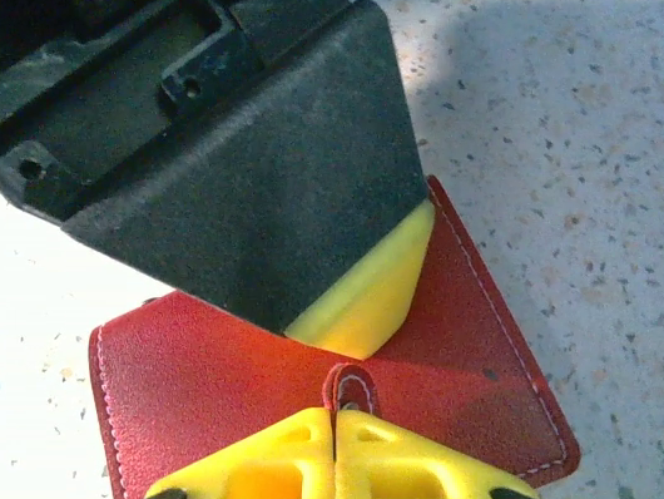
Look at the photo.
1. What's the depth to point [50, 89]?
6.8 cm.
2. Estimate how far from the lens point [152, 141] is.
7.5 cm.
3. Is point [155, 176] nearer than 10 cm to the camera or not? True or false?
True.
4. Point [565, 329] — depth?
12.7 cm.
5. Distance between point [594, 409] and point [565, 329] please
2.0 cm.
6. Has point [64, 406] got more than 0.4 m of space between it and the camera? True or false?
False.
